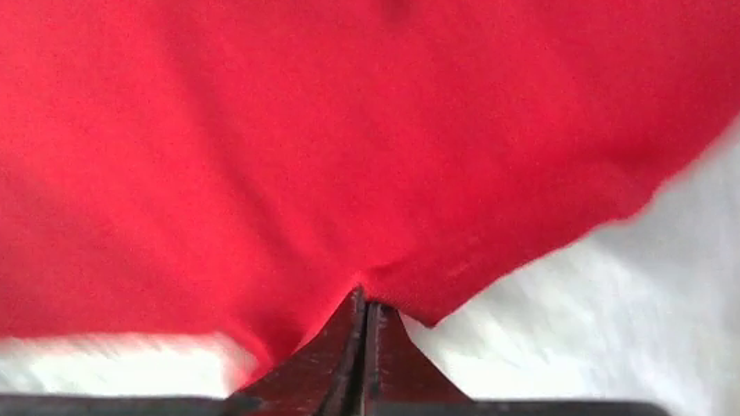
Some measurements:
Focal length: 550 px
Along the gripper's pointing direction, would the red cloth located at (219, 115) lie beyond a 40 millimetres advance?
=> yes
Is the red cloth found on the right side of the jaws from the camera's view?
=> no
